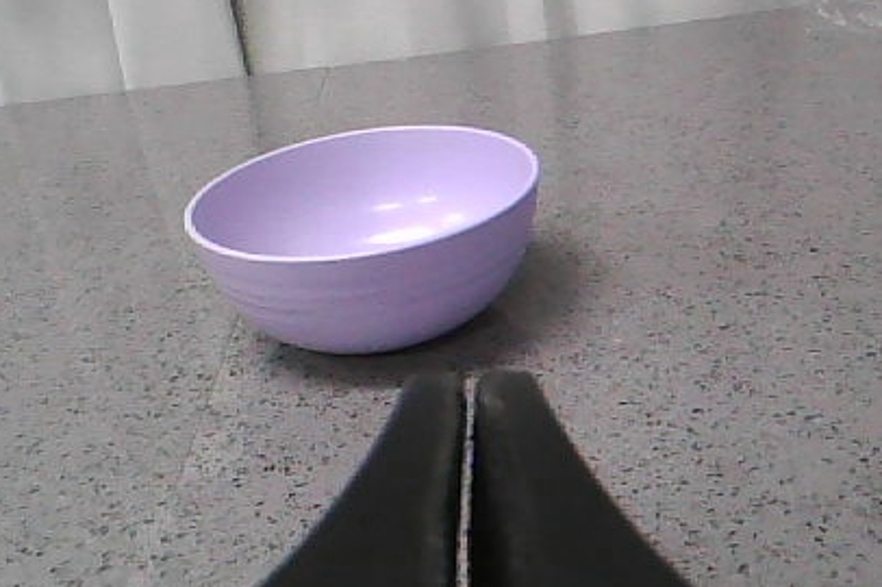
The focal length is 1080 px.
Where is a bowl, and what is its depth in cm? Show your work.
Location: (437, 248)
Opposite edges: (204, 264), (531, 218)
Size in pixels = sqrt((531 - 204)^2 + (264 - 218)^2) = 330 px
True size: about 11.5 cm
Depth = focal length * true size / size in pixels = 1080 * 11.5 / 330 = 37.6 cm
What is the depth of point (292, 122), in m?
0.710
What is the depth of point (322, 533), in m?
0.084
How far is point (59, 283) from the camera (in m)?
0.508
